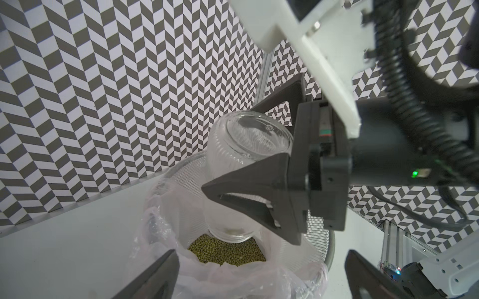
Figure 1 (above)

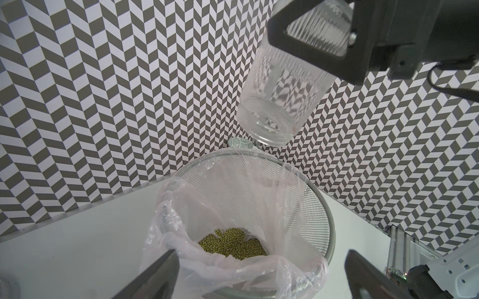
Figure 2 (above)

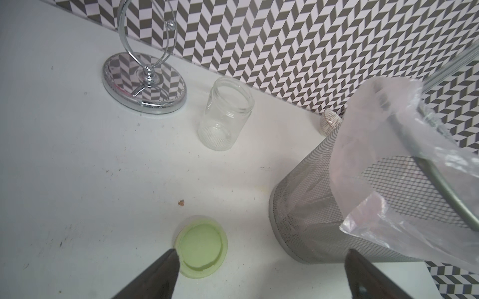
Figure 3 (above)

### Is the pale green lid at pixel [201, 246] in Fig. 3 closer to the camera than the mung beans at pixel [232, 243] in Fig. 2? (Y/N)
Y

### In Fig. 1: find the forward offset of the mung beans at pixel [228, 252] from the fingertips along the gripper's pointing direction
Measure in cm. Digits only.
17.3

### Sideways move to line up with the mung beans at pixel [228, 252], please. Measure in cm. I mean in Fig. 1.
left: 4.9

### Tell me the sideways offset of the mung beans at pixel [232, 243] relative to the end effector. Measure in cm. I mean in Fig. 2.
left: 4.4

